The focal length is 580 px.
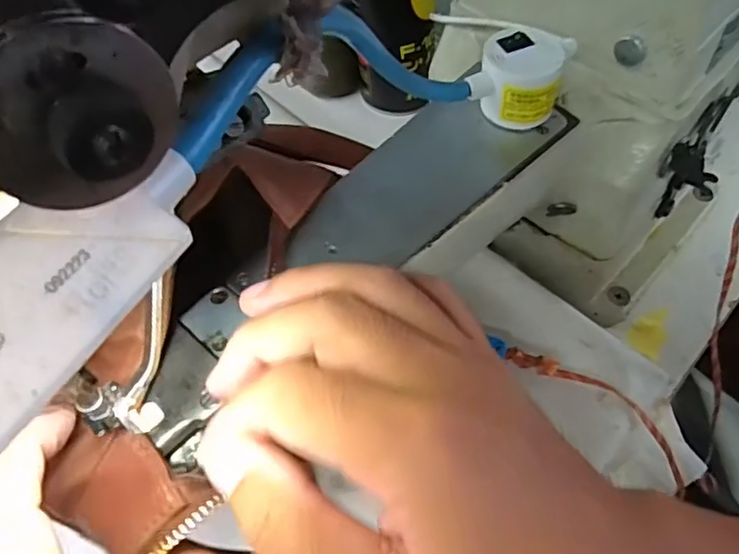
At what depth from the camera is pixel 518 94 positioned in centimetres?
25.5

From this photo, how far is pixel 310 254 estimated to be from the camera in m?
0.24

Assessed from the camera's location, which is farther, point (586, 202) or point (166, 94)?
point (586, 202)

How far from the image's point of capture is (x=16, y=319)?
0.10m

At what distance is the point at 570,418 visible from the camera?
32.8cm

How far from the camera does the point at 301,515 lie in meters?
0.15

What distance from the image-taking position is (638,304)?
0.39 metres

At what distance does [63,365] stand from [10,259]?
0.059 feet

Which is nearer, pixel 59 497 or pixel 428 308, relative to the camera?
pixel 428 308

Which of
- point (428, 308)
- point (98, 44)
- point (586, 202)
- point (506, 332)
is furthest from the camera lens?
point (506, 332)

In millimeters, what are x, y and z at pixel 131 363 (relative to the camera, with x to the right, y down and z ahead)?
(-79, 29, 210)

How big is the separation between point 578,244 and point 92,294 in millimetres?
296

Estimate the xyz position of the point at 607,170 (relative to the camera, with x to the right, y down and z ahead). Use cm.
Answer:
(12.3, -5.5, 28.8)

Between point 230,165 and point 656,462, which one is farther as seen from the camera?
point 656,462

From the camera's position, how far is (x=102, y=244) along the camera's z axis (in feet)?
0.35

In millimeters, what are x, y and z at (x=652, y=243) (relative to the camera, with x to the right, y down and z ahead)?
(202, -24, 395)

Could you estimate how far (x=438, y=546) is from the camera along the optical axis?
0.14m

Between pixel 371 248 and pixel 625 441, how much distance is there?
0.675 ft

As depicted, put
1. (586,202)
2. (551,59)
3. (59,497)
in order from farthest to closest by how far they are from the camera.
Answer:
(586,202)
(551,59)
(59,497)

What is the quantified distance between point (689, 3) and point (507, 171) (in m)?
0.10

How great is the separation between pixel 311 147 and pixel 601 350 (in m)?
0.21

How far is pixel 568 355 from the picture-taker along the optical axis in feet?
1.13

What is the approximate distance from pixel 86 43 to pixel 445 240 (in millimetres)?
181
